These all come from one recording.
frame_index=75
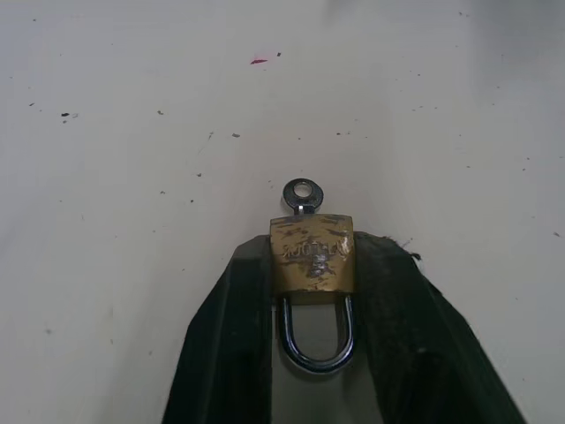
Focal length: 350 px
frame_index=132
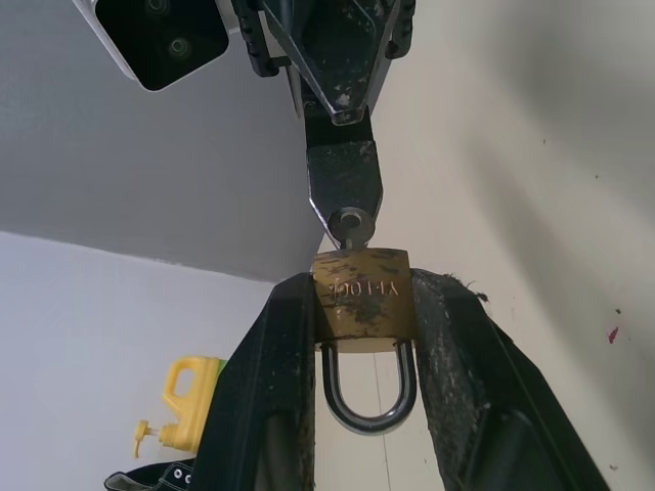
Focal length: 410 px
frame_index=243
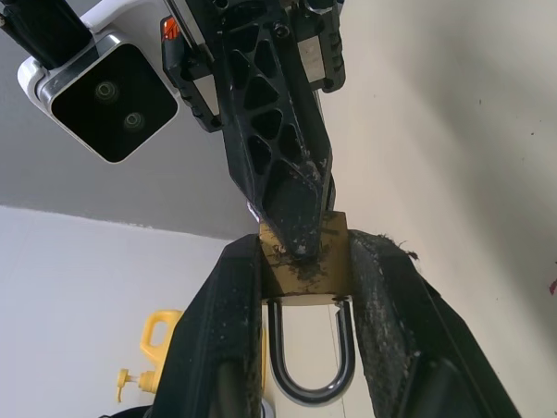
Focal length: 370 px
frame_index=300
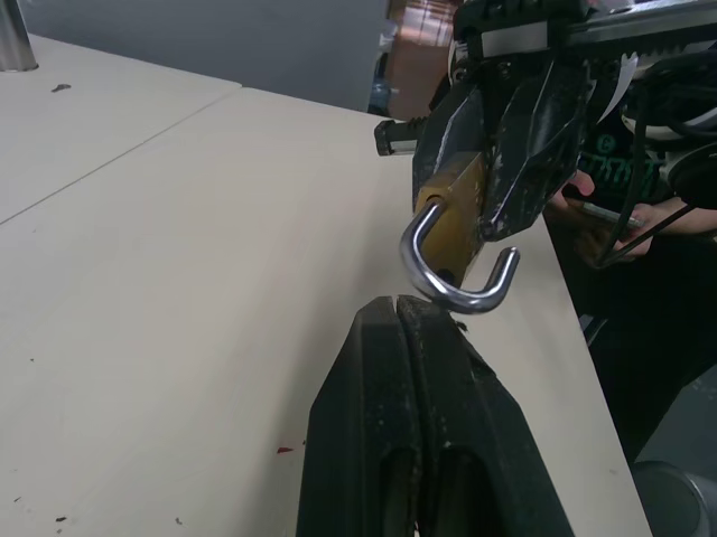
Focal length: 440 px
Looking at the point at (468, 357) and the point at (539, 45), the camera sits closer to the point at (468, 357).
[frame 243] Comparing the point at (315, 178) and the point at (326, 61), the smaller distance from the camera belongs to the point at (315, 178).
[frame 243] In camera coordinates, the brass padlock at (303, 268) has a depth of 8.8 centimetres.
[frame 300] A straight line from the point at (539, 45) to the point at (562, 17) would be 1.0 centimetres long.
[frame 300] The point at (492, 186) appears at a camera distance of 10.7 centimetres.
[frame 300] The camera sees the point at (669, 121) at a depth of 23.0 centimetres.
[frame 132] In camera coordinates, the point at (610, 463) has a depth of 14.4 centimetres.
